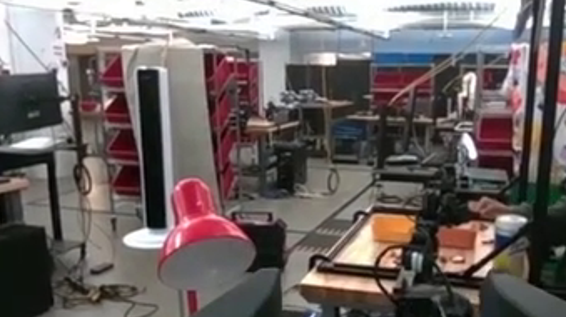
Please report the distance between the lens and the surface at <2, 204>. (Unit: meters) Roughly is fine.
about 3.83 meters
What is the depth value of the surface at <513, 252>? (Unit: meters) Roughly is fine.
about 1.86 meters
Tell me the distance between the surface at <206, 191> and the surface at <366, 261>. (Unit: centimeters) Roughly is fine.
about 137 centimeters
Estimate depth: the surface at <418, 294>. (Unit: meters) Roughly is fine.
about 0.73 meters
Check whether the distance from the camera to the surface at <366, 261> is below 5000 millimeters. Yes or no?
yes
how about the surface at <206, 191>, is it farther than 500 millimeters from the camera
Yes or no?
yes
